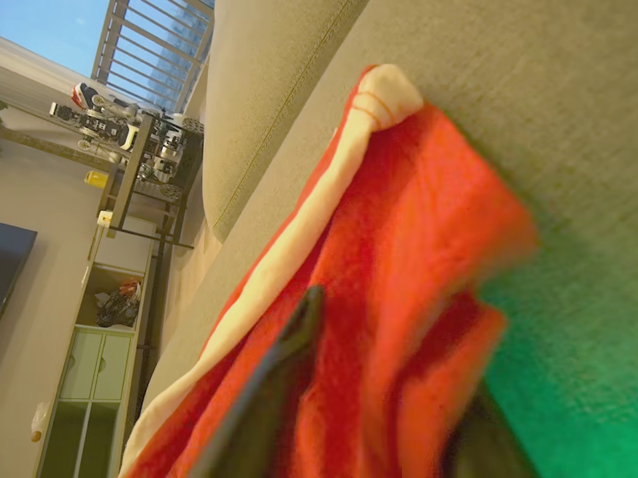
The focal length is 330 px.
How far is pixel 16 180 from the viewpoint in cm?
254.5

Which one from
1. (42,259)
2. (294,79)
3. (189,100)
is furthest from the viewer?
(189,100)

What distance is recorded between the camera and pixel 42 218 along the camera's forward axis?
2483 mm

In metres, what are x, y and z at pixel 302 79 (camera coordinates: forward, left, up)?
(0.432, 0.020, 0.206)

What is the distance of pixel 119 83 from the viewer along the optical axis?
314.7cm

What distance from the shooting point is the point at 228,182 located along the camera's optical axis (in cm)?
55.9

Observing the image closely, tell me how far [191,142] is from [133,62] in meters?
1.244

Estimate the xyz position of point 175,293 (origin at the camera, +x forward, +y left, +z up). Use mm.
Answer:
(2192, 890, -345)

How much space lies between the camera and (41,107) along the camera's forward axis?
2.957 meters

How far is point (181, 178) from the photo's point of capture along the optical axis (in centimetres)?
256.3

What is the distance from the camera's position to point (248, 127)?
0.517m

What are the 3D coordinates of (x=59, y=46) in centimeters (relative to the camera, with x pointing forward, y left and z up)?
(287.9, 214.1, 159.2)

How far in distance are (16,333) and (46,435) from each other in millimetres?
662

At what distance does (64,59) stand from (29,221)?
4.952ft

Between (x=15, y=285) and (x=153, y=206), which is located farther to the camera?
(x=153, y=206)

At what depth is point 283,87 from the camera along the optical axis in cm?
45.6

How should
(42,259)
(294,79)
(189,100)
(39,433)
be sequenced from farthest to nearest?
(189,100)
(42,259)
(39,433)
(294,79)

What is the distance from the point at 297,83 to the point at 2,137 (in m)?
3.149

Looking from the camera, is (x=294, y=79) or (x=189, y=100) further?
(x=189, y=100)

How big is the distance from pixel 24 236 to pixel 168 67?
1811 millimetres

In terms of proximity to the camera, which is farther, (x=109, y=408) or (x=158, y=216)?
(x=158, y=216)

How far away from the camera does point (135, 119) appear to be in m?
2.404

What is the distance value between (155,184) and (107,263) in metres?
0.681
